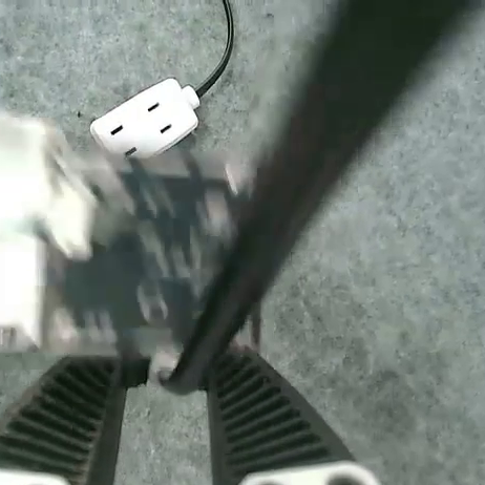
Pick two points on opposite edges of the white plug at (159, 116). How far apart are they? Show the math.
True size ~ 5.6 cm
Edge pixels: (106, 150), (196, 94)
Apparent size = sqrt((196 - 106)**2 + (150 - 94)**2) = 106 px
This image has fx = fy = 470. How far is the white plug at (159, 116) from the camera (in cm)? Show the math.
Distance from the camera = focal length * true size / apparent size = 470 * 5.6 / 106 = 24.8 cm
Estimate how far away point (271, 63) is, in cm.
27.1
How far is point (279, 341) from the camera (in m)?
0.25
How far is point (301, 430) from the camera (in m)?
0.09
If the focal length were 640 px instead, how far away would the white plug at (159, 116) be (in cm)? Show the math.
Distance from the camera = focal length * true size / apparent size = 640 * 5.6 / 106 = 33.8 cm
